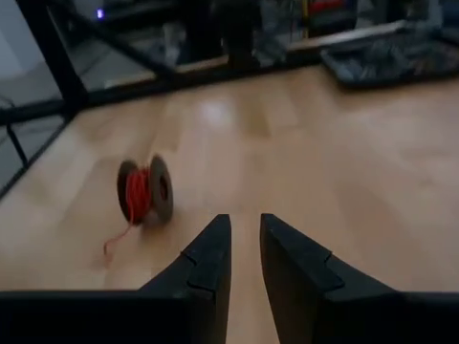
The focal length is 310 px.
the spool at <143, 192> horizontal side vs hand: left
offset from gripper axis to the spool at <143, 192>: 78 millimetres to the left; 64 millimetres down
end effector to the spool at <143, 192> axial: 172 millimetres
